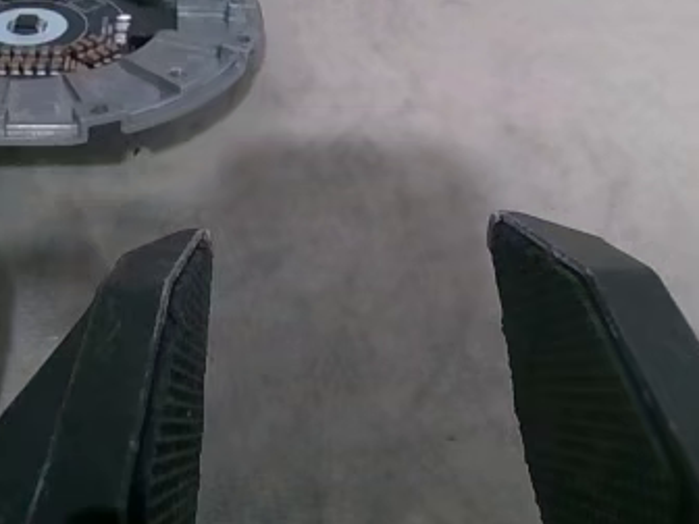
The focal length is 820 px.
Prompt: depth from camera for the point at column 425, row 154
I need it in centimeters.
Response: About 16.7 cm

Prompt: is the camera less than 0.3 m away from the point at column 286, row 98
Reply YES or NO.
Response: YES

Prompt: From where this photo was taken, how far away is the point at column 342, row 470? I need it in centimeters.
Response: About 13.2 cm

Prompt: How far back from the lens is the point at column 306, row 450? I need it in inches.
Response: About 5.2 in

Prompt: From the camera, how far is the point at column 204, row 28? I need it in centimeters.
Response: About 15.8 cm

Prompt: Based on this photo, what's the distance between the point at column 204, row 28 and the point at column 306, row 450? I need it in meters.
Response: About 0.082 m

